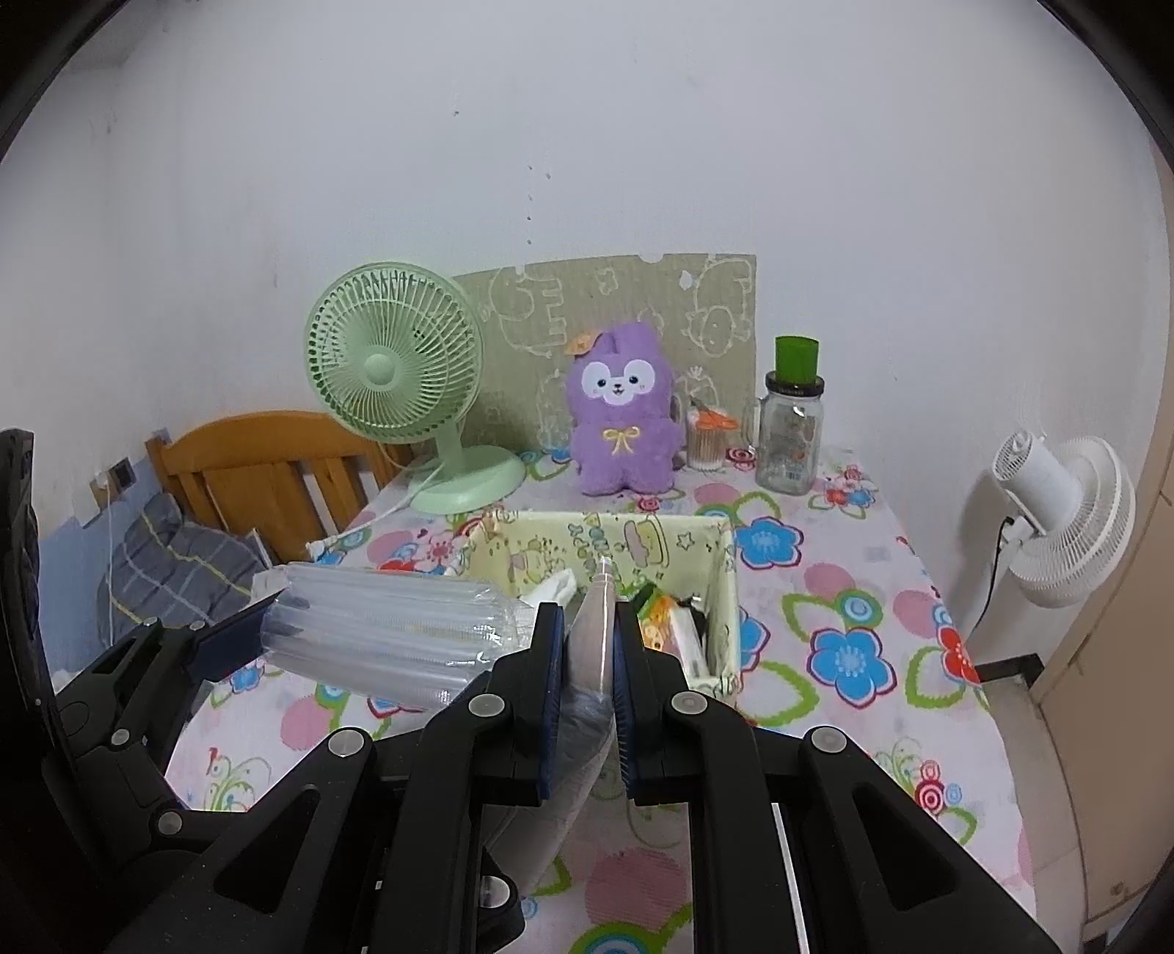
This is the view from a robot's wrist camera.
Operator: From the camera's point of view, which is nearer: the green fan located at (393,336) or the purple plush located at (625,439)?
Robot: The green fan is the nearer one.
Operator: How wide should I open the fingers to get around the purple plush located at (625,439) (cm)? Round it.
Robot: Something like 12 cm.
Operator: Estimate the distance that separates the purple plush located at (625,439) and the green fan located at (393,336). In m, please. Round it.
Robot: Roughly 0.28 m in a straight line.
